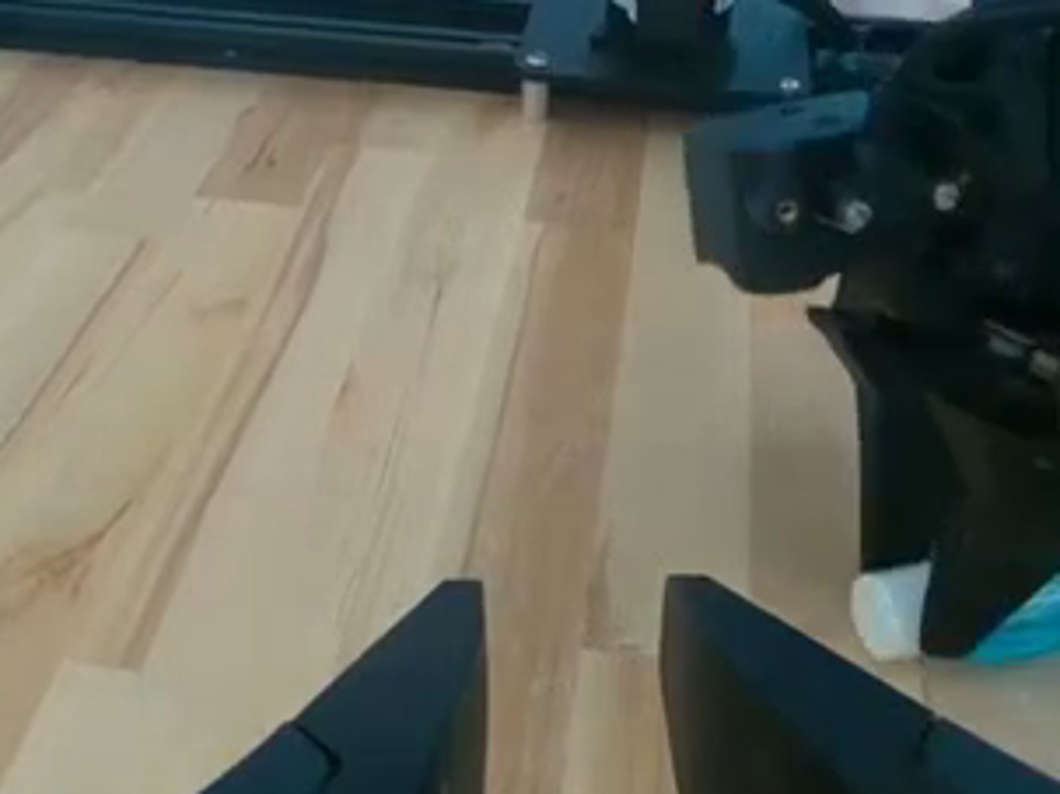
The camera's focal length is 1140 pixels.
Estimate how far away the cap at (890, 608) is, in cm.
29.8
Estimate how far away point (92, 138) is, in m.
0.482
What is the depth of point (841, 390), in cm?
37.1
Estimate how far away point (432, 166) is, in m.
0.469
